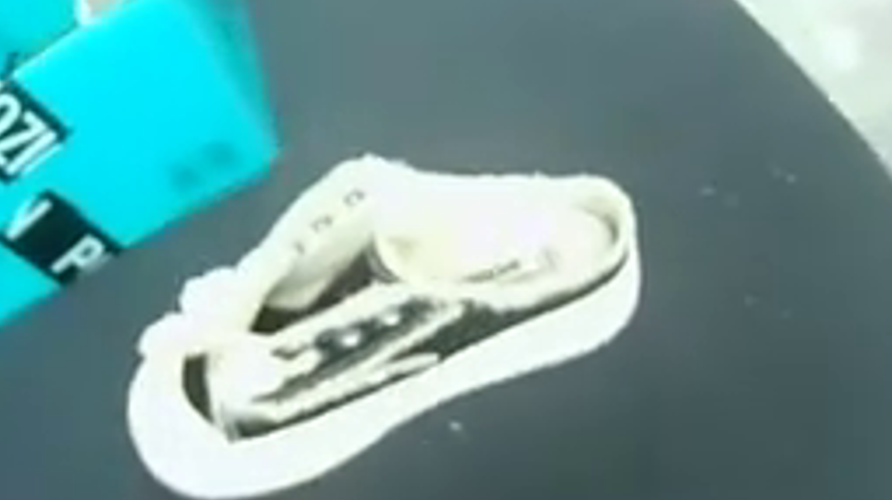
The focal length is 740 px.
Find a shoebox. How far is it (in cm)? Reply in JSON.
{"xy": [36, 141], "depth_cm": 37.7}
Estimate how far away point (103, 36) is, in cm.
34.7
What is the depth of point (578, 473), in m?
0.324
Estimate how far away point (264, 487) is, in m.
0.349
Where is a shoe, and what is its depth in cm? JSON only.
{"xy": [411, 288], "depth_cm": 28.0}
